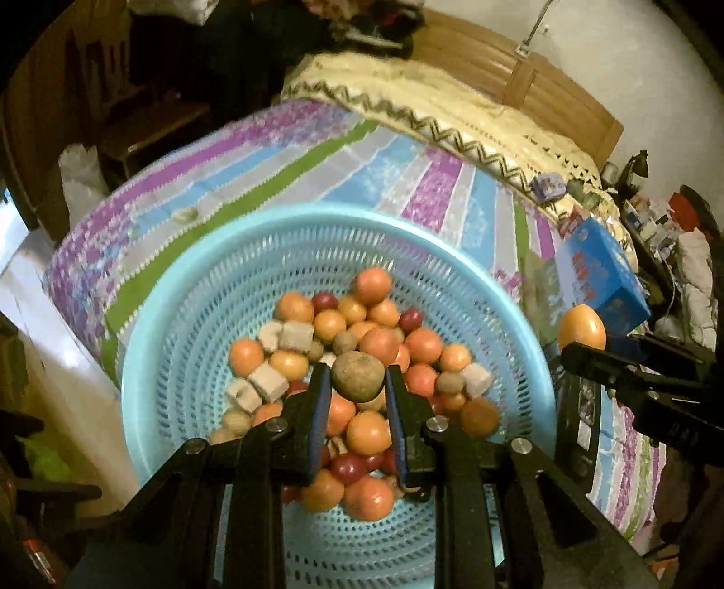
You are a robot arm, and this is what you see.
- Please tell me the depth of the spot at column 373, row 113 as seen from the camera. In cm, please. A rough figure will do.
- about 69 cm
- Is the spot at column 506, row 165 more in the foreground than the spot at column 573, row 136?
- yes
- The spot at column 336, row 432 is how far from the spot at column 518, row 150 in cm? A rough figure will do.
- about 103 cm
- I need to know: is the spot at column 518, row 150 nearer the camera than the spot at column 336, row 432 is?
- no
